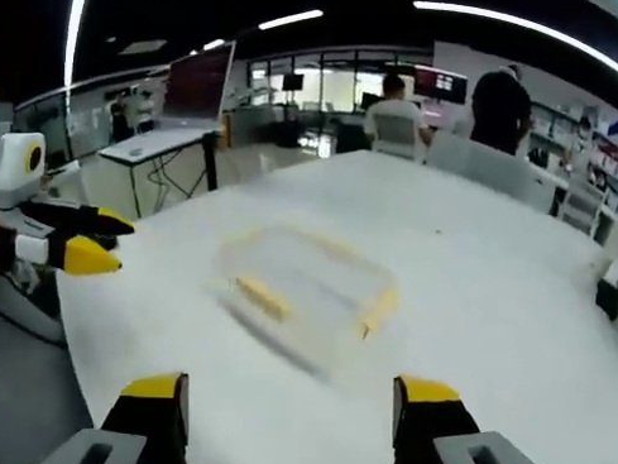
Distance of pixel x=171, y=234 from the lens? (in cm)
around 44.4 cm
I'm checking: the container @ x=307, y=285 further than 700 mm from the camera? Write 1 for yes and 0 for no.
0
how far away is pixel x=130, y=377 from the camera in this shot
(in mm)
around 193 mm
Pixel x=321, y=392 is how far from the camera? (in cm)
around 20.5 cm
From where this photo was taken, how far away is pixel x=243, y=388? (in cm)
around 20.3 cm
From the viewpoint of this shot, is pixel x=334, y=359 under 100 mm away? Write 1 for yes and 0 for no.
0
